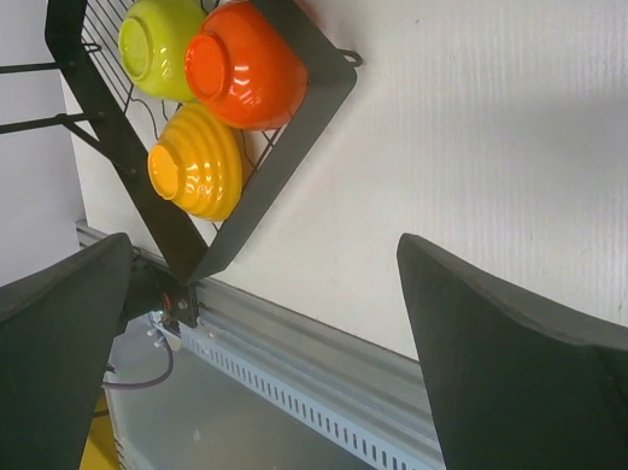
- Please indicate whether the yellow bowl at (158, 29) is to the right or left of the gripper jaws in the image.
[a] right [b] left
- [b] left
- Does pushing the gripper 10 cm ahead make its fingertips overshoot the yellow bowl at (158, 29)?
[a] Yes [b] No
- [b] No
